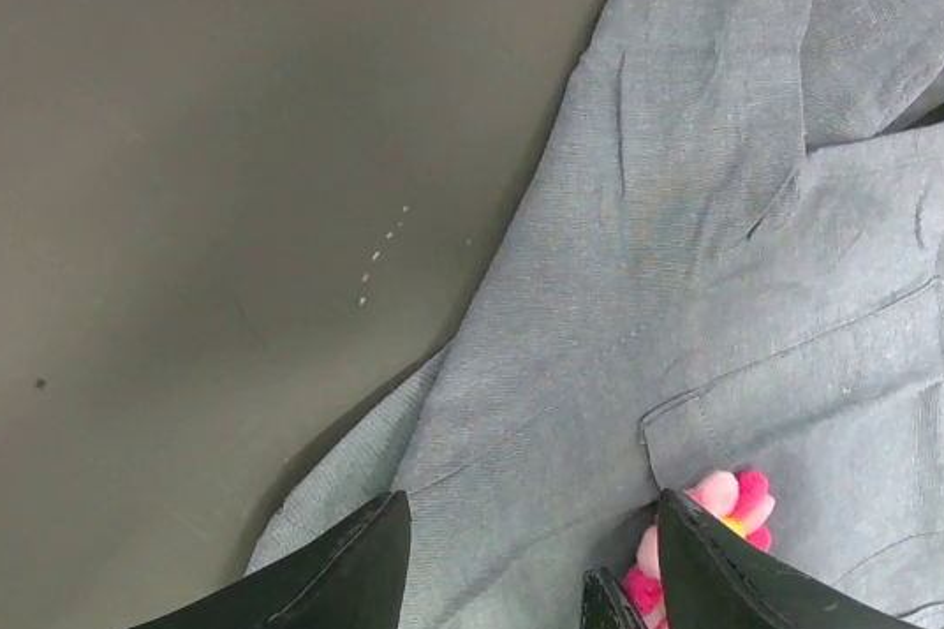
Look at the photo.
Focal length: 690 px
Q: Does moving the pocket located at (851, 416) to the image centre require increasing its x-coordinate?
[1] no
[2] yes
A: [1] no
Q: When adding a border on one side to centre the garment located at (737, 279), which side gets the border, right or left?
[1] left
[2] right
A: [2] right
Q: To tow the pocket located at (851, 416) toward the nearer side edge of the picture, do you pull it right?
[1] no
[2] yes
A: [2] yes
